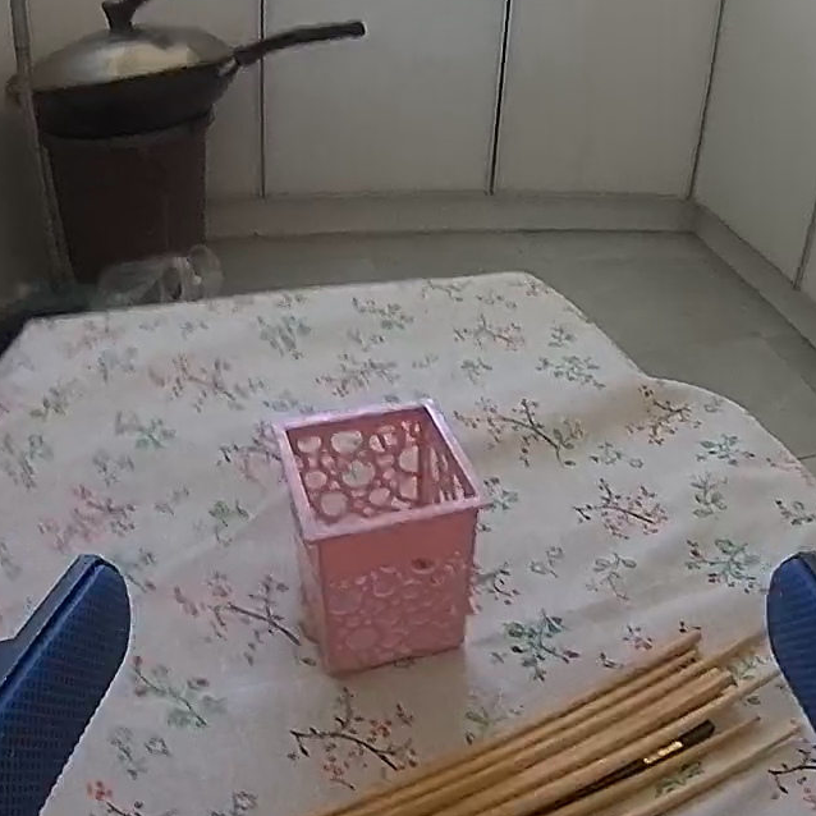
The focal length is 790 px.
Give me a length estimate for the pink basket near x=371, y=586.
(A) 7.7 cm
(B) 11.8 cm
B
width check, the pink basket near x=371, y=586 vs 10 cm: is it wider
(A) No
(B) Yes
A
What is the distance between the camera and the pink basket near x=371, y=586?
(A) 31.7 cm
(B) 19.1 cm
A
